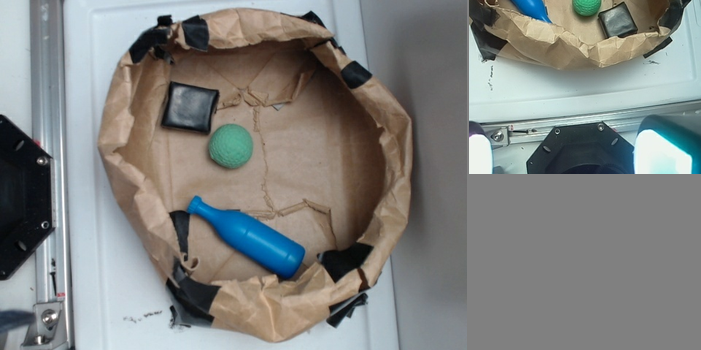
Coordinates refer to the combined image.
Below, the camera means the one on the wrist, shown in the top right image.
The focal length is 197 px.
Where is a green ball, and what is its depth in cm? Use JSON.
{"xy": [587, 0], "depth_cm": 26.1}
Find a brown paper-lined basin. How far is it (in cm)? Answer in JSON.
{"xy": [554, 46], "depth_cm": 18.8}
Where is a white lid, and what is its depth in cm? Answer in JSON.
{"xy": [572, 91], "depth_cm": 28.8}
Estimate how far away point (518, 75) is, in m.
0.292
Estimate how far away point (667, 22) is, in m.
0.189
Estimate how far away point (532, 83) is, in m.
0.291
